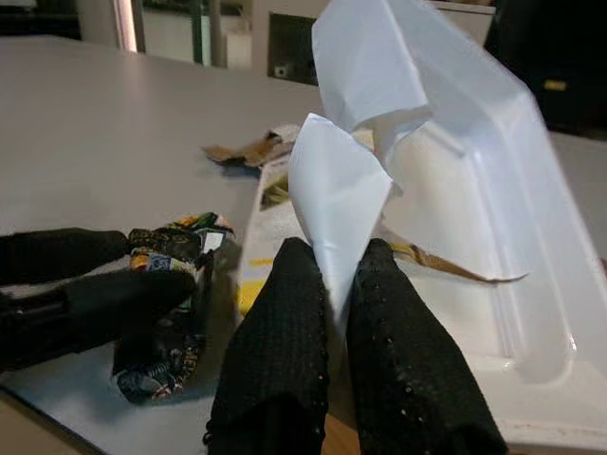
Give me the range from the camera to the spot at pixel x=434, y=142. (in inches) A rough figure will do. 8in
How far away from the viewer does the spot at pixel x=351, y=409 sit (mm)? 73mm
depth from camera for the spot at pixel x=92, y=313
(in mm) 140mm
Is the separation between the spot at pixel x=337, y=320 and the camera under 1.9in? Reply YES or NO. NO
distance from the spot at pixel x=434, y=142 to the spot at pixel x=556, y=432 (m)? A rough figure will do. 0.14m
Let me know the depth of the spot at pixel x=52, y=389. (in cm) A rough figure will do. 17cm
